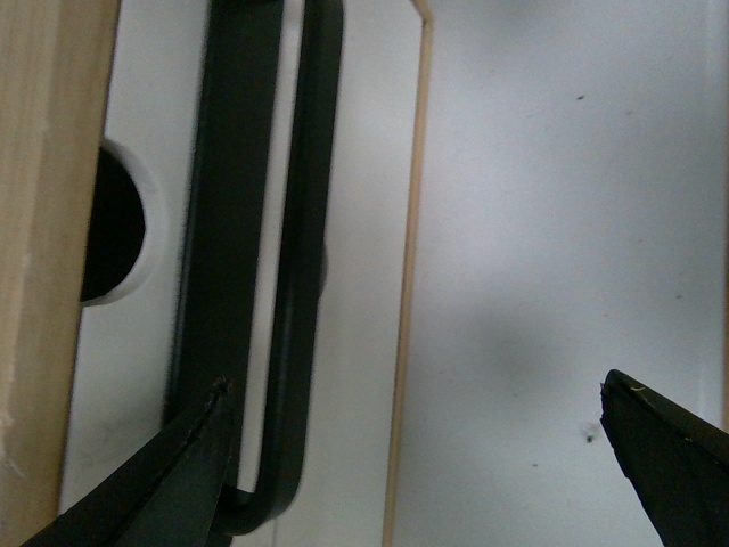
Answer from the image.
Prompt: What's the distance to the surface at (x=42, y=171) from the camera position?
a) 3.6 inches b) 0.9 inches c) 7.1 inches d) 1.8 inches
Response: a

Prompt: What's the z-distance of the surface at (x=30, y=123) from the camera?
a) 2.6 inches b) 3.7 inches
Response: b

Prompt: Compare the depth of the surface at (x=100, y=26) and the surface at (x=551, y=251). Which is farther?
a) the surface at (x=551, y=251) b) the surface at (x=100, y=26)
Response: a

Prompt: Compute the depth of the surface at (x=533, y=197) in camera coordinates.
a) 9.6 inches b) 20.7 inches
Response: a

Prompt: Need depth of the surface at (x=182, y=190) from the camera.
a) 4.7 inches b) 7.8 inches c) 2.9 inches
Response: a

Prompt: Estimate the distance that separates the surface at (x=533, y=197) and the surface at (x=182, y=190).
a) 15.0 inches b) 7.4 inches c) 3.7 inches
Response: b

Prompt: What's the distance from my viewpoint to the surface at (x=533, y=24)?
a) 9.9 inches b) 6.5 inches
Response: a

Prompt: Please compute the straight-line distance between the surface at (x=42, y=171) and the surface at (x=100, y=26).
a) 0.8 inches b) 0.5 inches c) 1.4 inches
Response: c

